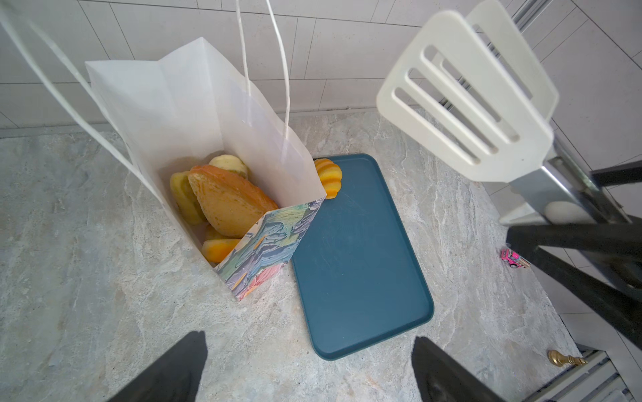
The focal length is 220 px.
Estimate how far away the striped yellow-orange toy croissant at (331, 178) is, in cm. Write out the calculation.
Physical size ≈ 7.7 cm
Opposite edges: (324, 158), (337, 193)
Apparent size = √((337 - 324)² + (193 - 158)²) = 37 px
Depth = focal length · physical size / apparent size = 220 · 7.7 / 37 = 45.8 cm
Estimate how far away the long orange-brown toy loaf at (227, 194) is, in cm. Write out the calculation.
Physical size ≈ 7.7 cm
Opposite edges: (206, 217), (244, 178)
Apparent size = √((244 - 206)² + (217 - 178)²) = 54 px
Depth = focal length · physical size / apparent size = 220 · 7.7 / 54 = 31.4 cm
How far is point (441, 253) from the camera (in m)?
0.530
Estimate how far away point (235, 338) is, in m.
0.377
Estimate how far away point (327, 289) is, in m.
0.435
